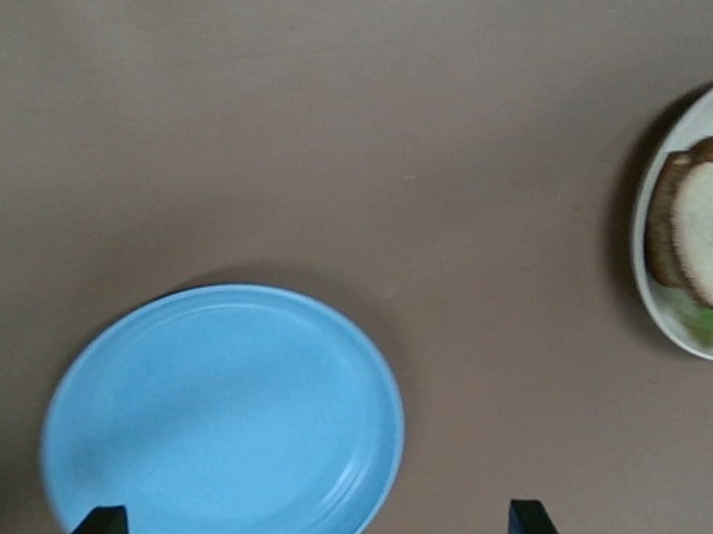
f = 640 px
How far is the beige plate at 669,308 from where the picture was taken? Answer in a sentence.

Looking through the camera, the beige plate at 669,308 is about 0.430 m away.

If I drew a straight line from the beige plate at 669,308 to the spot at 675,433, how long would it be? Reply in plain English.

Straight-line distance, the beige plate at 669,308 to the spot at 675,433: 0.107 m.

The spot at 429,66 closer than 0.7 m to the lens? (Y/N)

Y

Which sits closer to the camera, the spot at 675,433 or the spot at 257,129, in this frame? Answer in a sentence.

Of the spot at 675,433 and the spot at 257,129, nearest the camera position is the spot at 257,129.

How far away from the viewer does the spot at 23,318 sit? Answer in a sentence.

The camera sees the spot at 23,318 at a depth of 0.344 m.

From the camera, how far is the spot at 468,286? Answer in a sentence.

The spot at 468,286 lies at roughly 0.401 m from the camera.

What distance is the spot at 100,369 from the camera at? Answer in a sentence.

From where the picture was taken, the spot at 100,369 is about 0.344 m away.

